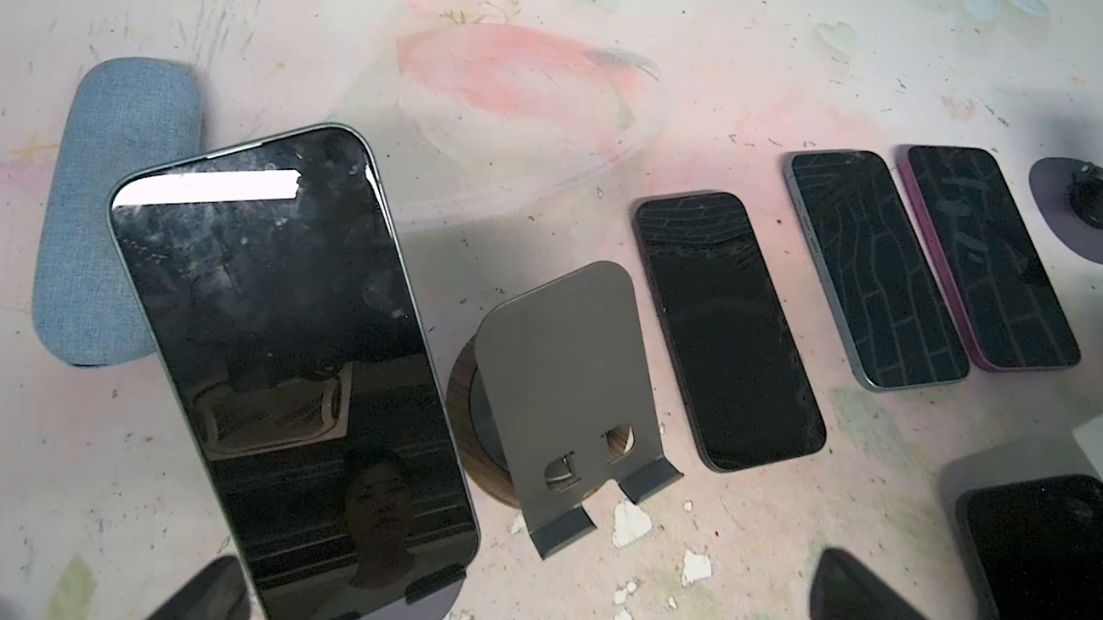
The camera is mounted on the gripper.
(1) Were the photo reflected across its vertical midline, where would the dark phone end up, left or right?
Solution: Right.
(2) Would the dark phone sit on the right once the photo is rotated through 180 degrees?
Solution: Yes.
